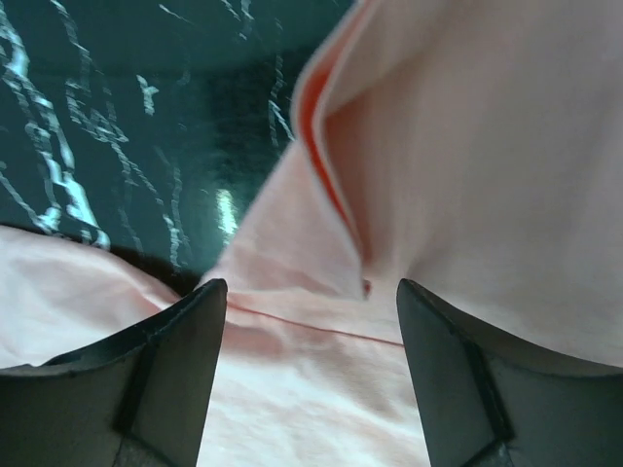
[INFO] the spot at (x=597, y=418) depth from viewpoint: 0.049 metres
[INFO] the spot at (x=533, y=293) depth from viewpoint: 0.138 metres
[INFO] the spot at (x=432, y=359) depth from viewpoint: 0.105 metres
